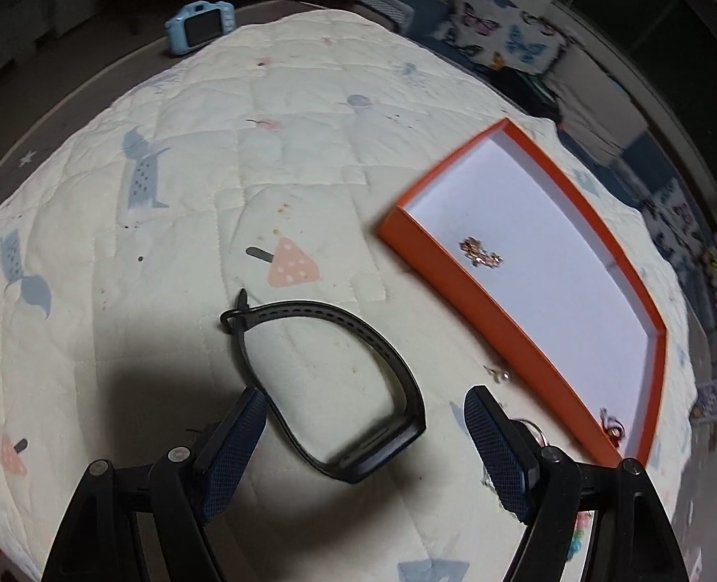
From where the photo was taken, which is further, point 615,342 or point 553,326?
point 615,342

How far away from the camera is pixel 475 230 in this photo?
20.4 cm

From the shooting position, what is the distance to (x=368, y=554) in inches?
4.42

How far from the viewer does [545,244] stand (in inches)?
8.90

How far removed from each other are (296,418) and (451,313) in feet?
0.339

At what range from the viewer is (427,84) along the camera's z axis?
27.7 centimetres

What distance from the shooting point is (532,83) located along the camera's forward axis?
1.050 meters

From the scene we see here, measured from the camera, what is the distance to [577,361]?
0.193 meters

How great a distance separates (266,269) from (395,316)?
0.072m

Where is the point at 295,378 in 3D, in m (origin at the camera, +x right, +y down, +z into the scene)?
(-0.029, 0.040, 0.138)

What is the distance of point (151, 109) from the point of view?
0.176 meters

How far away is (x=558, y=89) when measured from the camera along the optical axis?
44.40 inches

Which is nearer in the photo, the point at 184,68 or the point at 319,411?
the point at 319,411

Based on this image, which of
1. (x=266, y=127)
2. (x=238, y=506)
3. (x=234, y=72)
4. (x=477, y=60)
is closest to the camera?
(x=238, y=506)

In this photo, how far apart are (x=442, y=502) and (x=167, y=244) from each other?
0.200m

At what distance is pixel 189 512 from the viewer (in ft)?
0.155

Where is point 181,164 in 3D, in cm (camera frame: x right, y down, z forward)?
(-11.3, -8.2, 16.3)

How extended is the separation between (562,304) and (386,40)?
0.377 metres

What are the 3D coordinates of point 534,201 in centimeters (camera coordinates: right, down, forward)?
(16.0, -8.4, 24.4)

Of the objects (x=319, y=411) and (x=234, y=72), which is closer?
(x=319, y=411)

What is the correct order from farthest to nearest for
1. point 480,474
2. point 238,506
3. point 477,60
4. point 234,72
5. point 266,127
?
point 477,60 > point 234,72 > point 266,127 > point 480,474 > point 238,506

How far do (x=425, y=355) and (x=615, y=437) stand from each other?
0.196m
